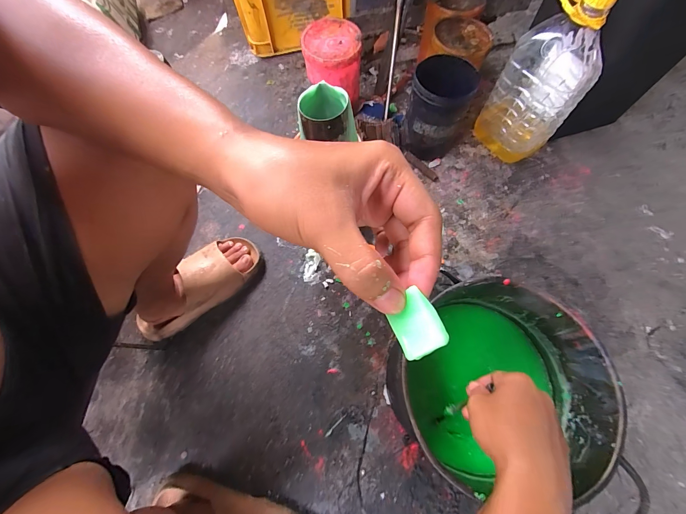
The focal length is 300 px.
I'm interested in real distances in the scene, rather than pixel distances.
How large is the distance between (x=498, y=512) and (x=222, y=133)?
1.058ft

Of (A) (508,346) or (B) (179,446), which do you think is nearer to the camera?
(A) (508,346)

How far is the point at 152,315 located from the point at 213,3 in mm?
1069

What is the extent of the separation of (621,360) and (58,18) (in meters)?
0.870

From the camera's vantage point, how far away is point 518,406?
278 millimetres

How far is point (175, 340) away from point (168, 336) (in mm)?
18

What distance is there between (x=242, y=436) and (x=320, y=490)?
0.168 meters

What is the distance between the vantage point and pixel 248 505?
480 mm

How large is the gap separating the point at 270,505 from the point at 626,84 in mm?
1111

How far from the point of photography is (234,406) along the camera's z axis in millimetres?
581

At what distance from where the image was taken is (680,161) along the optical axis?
741 millimetres

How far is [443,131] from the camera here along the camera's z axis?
0.663 meters

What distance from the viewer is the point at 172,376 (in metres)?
0.619

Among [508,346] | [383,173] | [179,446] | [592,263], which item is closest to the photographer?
[383,173]

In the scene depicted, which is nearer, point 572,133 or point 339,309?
point 339,309

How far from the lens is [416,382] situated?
489 mm

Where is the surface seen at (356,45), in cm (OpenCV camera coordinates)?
(2.8, -44.9, 64.3)

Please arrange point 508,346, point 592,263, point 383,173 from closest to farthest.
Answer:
1. point 383,173
2. point 508,346
3. point 592,263

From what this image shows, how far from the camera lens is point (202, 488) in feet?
1.672

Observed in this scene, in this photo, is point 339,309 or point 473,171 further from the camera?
point 473,171

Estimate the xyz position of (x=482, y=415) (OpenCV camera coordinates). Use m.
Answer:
(0.133, 0.151, 0.289)

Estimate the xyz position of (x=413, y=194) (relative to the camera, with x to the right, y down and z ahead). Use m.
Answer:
(0.039, -0.034, 0.168)

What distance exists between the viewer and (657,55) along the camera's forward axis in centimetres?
62.3
